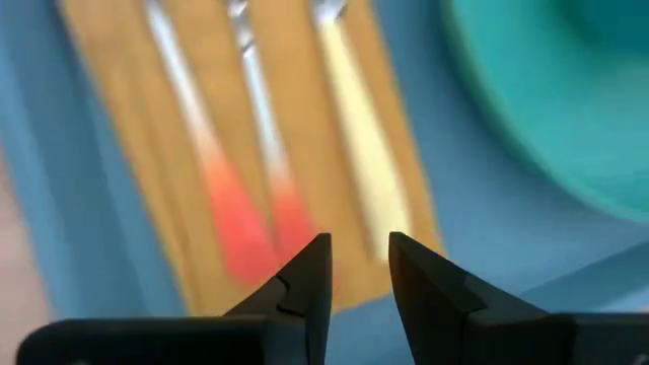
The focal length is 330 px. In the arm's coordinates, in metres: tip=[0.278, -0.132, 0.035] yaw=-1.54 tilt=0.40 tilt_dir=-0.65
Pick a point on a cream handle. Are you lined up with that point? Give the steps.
Cream handle: pixel (381, 193)
Going straight down, the gripper lands at: (326, 224)
Error right in the picture ~ 0.025 m
Error up in the picture ~ 0.013 m
Picture right, in the arm's axes = (cos(yaw), sin(yaw)) = (cos(-1.54), sin(-1.54)) = (0.031, -1.000)
Picture up, in the arm's axes = (-sin(yaw), cos(yaw)) = (1.000, 0.031)
Move = error right * picture right + error up * picture up = 0.025 * (0.031, -1.000) + 0.013 * (1.000, 0.031) = (0.014, -0.025) m
New position = tip + move = (0.278, -0.132) + (0.014, -0.025) = (0.292, -0.157) m
Distance to move = sqrt(0.014**2 + (-0.025)**2) = 0.029 m
Lined up (within 0.02 m)? 0.029 >= 0.02, so no
